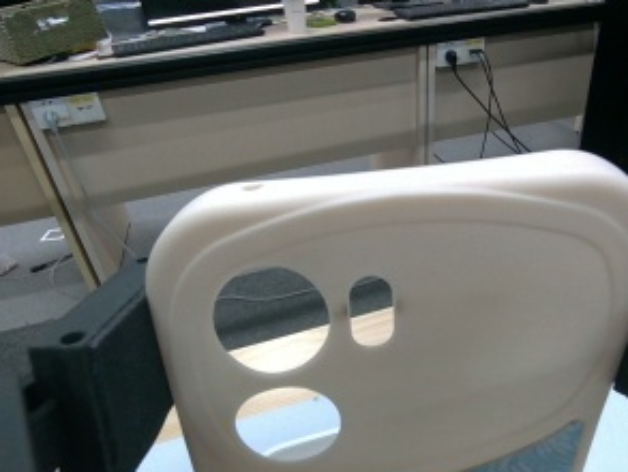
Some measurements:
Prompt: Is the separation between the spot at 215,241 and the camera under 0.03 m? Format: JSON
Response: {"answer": false}

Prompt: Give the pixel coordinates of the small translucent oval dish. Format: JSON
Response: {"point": null}

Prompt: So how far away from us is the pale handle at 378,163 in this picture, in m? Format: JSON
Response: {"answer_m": null}

